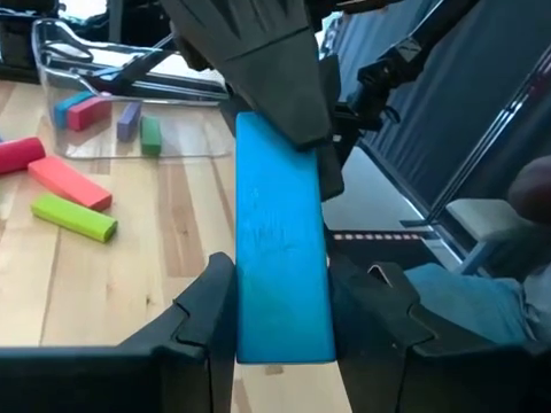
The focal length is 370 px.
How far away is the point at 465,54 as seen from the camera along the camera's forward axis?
2.061m

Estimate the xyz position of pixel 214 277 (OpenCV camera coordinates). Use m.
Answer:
(-0.015, 0.017, 0.087)

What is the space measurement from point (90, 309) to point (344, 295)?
0.259 metres

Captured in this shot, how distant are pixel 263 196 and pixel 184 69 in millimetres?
599

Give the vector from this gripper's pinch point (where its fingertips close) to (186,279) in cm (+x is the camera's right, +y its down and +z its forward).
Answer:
(-8.2, 4.6, 22.3)

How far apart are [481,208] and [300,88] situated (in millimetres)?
636

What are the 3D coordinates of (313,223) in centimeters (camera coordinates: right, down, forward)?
(1.0, 0.5, 10.3)

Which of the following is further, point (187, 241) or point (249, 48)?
point (187, 241)

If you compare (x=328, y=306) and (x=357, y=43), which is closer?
(x=328, y=306)

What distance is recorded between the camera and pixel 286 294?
9.5cm

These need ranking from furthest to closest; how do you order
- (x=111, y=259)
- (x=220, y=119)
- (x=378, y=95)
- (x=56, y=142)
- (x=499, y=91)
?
1. (x=499, y=91)
2. (x=378, y=95)
3. (x=220, y=119)
4. (x=56, y=142)
5. (x=111, y=259)

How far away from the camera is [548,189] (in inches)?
23.06

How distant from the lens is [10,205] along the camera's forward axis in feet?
1.084

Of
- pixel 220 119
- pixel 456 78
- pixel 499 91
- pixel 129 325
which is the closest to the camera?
pixel 129 325

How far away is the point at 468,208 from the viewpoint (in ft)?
2.117

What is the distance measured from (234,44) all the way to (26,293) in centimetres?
26.6

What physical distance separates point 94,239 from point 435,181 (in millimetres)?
2244

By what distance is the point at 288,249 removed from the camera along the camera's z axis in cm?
10.0

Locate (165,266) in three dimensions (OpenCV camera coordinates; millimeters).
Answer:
(-102, 56, 335)

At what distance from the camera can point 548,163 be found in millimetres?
603

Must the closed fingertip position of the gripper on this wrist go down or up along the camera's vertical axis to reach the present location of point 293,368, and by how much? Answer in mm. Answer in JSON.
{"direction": "down", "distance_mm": 110}

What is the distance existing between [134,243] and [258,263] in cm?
27.8

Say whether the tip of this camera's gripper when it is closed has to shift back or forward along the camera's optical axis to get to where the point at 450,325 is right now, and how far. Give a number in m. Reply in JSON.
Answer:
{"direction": "back", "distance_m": 0.043}

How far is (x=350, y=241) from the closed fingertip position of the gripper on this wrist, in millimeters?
1824

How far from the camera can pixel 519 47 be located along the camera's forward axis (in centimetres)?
180.1

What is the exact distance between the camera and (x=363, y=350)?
0.249 feet

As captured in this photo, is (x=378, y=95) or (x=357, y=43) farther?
(x=357, y=43)
